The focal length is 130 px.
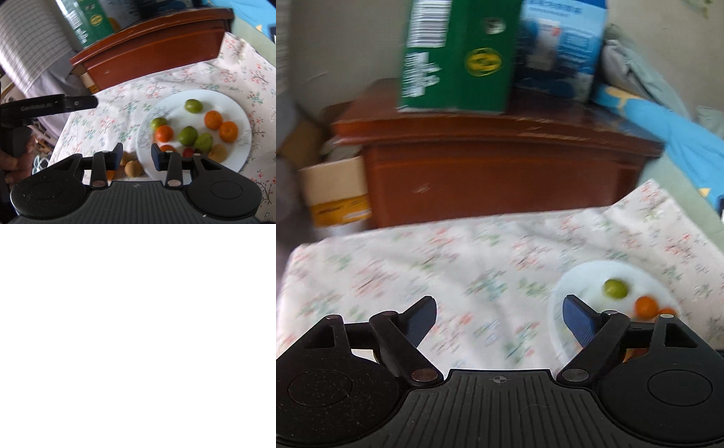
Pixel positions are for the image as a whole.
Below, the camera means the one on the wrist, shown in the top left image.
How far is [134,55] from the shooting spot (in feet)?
1.088

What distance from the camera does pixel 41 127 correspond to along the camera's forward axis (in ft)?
2.369

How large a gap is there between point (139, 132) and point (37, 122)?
81.7 centimetres

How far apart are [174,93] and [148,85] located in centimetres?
8.3

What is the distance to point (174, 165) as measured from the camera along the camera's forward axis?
75 millimetres

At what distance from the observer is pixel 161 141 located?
21.0 centimetres

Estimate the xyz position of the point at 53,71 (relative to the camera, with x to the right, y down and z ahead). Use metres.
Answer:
(-0.388, -0.209, 0.484)

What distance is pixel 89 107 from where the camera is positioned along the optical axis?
17.1cm

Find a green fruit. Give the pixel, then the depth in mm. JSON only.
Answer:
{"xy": [158, 121], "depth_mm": 227}

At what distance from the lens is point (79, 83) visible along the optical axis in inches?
22.60

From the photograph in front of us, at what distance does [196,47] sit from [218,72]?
0.090 meters

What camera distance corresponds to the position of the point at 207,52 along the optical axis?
287 millimetres

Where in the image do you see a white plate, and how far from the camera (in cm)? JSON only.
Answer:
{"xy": [241, 110], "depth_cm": 17.3}

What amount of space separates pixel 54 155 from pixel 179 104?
14.89 inches

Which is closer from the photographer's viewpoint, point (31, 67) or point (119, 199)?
point (119, 199)

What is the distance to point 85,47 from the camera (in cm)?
31.5

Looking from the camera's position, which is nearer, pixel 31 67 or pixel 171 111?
pixel 171 111

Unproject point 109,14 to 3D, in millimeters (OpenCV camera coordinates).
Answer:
(-68, -257, 245)

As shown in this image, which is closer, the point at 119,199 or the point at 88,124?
the point at 119,199
